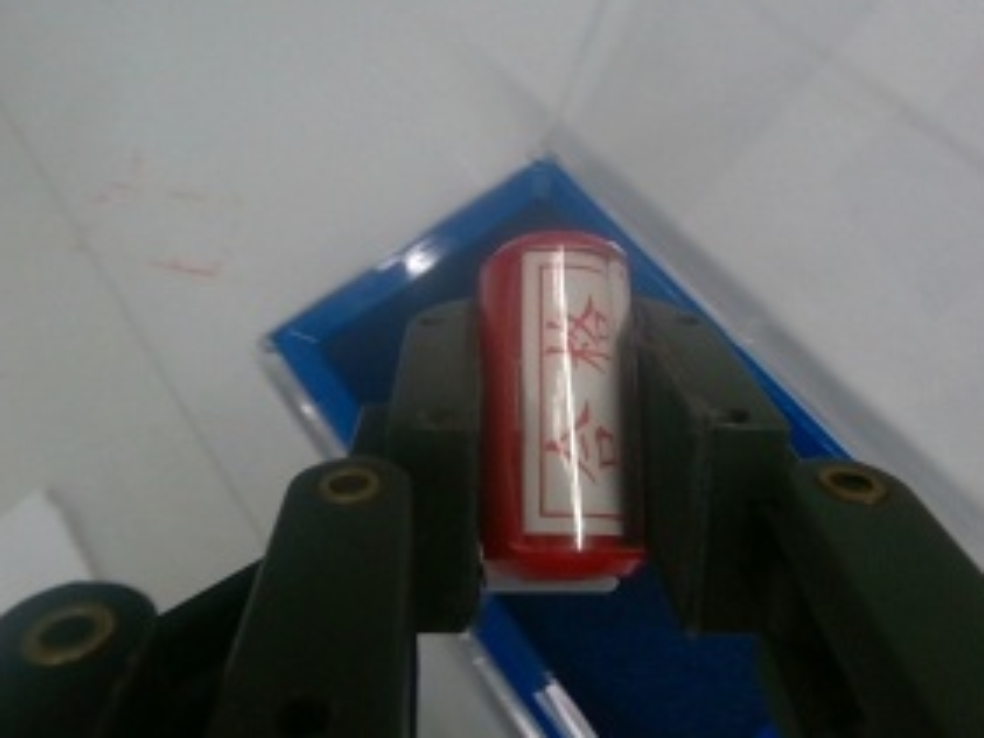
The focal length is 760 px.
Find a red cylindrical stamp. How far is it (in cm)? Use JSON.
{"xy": [562, 519], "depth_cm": 8.6}
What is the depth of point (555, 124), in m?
0.22
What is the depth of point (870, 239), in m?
0.20
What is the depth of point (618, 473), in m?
0.09
